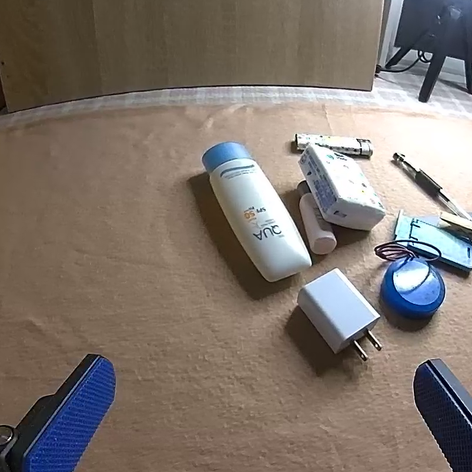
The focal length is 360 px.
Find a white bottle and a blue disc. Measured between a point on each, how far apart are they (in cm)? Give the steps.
White bottle: pixel (261, 223), depth ≈ 26.8 cm
Blue disc: pixel (411, 290), depth ≈ 24.9 cm
Difference in the image plane ≈ 12.0 cm
Depth difference = 26.8 - 24.9 = 1.9 cm
Distance = √(difference in the image plane² + depth difference²) = √(12.0² + 1.9²) = 12.1 cm
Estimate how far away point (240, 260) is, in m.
0.278
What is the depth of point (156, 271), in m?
0.268
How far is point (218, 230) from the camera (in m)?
0.295
